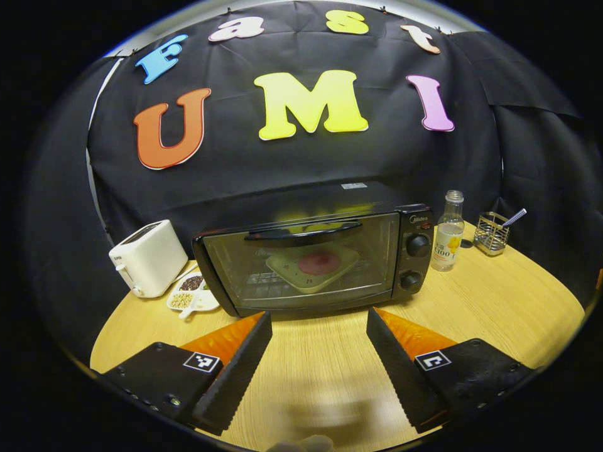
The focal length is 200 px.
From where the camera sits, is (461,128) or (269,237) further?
(461,128)

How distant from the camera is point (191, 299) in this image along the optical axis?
34.8 cm

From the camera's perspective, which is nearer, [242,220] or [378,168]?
[242,220]

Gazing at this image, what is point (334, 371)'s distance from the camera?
0.187 metres

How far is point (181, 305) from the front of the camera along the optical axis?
0.331 metres

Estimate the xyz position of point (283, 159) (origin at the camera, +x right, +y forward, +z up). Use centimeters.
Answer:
(-5.3, 53.9, 21.2)

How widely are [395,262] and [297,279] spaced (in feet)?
0.439

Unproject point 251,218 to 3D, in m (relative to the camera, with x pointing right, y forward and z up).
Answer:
(-0.067, 0.262, 0.011)

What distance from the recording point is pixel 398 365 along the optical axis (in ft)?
0.224

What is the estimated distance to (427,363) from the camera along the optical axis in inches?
2.11

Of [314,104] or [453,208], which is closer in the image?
[453,208]

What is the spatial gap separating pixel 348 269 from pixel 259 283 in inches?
4.80

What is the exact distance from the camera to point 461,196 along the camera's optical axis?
0.272m

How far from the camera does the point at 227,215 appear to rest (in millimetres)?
311

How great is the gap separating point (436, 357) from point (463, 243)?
492 mm

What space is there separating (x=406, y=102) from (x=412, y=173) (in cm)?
29.6

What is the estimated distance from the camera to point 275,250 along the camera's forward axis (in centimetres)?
24.1
